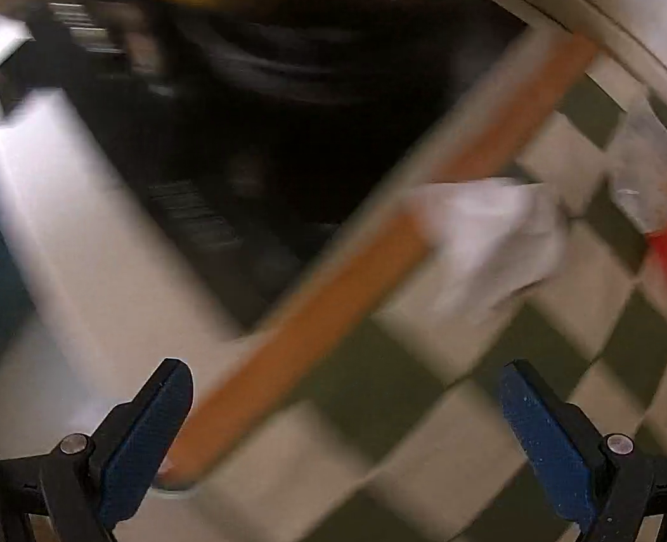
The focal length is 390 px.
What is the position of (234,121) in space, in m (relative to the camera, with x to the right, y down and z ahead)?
(-0.071, -0.106, 0.255)

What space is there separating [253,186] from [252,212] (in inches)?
0.74

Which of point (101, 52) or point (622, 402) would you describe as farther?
point (101, 52)

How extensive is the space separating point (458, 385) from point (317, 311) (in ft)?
0.31

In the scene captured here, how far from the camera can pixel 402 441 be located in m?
0.21

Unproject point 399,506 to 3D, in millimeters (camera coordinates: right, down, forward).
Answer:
(38, 142, 199)

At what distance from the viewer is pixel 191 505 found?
19.7cm

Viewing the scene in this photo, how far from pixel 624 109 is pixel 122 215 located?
1.400 ft

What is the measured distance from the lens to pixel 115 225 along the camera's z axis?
0.24m

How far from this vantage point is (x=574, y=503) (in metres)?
0.07

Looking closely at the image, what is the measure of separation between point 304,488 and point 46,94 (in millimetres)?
404

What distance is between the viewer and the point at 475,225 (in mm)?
232

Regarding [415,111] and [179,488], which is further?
[415,111]

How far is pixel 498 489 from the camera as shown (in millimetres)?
199

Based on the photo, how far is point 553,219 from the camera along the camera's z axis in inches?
9.17

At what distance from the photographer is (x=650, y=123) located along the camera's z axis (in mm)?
250

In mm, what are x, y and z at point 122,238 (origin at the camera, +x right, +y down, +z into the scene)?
(-146, -21, 238)

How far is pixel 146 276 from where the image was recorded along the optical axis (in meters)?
0.23

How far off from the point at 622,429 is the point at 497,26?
13.91 inches

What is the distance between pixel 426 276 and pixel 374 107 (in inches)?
4.94
